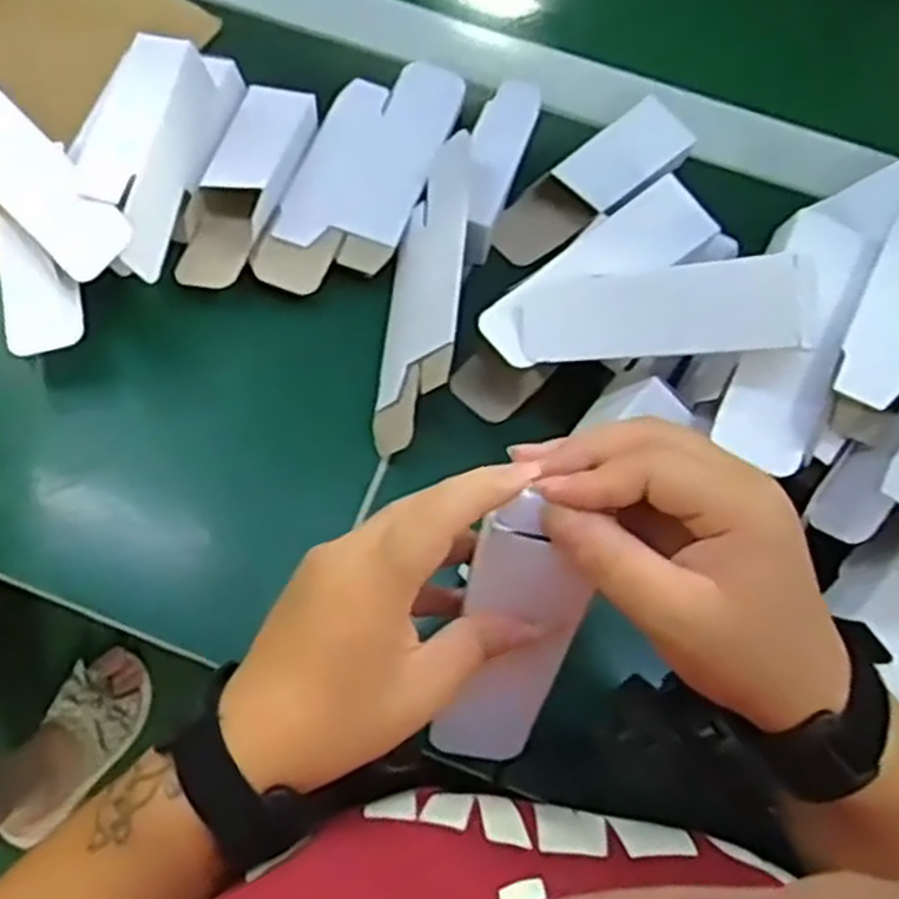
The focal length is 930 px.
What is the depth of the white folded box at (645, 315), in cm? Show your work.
Endpoints: (513, 324), (815, 298)
True size ≈ 14.6 cm
Apparent size = √((815 - 513)² + (324 - 298)²) = 303 px
Distance = focal length × true size / apparent size = 930 × 14.6 / 303 = 44.8 cm
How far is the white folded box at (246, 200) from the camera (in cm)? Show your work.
Endpoints: (293, 90), (190, 287)
True size ≈ 13.1 cm
Apparent size = √((293 - 190)² + (287 - 90)²) = 222 px
Distance = focal length × true size / apparent size = 930 × 13.1 / 222 = 54.9 cm
